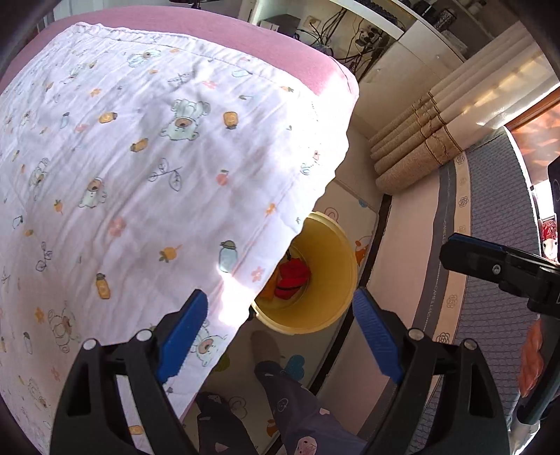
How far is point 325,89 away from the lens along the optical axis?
27.5cm

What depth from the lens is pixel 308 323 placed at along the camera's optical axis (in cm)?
49.2

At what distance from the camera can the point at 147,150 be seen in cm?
17.4

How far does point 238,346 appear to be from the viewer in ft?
2.105

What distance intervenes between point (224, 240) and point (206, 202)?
3.8 cm

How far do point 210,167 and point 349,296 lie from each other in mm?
442

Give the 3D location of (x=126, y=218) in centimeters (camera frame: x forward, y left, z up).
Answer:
(15.5, 13.7, 1.5)

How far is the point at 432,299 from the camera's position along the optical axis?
0.424m

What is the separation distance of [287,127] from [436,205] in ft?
2.047

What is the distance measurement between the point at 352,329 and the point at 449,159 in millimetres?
715

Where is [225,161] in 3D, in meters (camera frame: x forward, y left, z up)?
(0.188, 0.051, 0.069)

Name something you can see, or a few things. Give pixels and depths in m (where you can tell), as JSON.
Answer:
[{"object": "grey rug", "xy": [496, 198]}, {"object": "red cloth", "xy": [292, 278], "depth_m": 0.695}]

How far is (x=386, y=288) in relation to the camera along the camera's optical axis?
0.648 m

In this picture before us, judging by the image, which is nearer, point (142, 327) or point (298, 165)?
point (142, 327)

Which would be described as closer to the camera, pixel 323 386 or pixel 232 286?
pixel 232 286

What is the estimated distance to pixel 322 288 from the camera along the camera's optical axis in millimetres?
624

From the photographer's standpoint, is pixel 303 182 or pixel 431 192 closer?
pixel 303 182

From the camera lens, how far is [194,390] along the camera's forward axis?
16.9 cm
